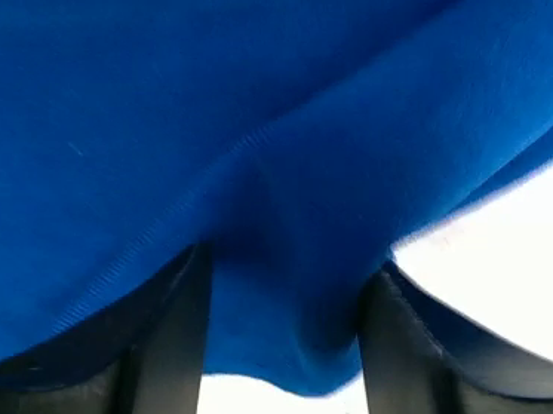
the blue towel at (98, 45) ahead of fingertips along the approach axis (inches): 1.2
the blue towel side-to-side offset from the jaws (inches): left by 1.7
